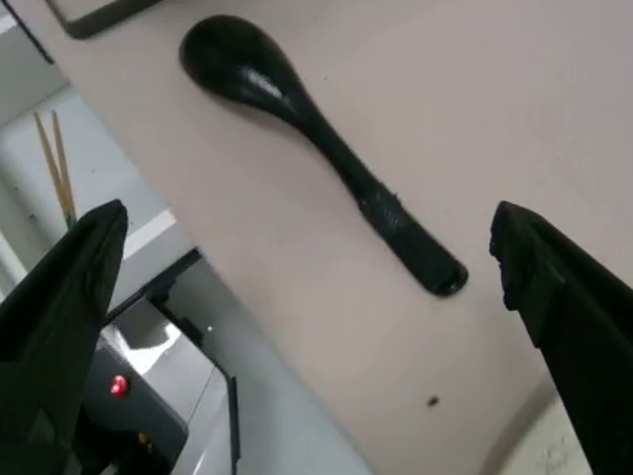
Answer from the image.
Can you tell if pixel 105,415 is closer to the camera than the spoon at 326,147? No.
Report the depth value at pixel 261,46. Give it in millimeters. 196 millimeters or so.
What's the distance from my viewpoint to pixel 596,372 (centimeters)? The camera is 8.6 centimeters from pixel 596,372.
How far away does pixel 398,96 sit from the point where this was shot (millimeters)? I'd estimate 206 millimeters.
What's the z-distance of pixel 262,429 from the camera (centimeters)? Pixel 262,429 sits about 87.1 centimeters away.
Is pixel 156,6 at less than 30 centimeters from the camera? Yes.
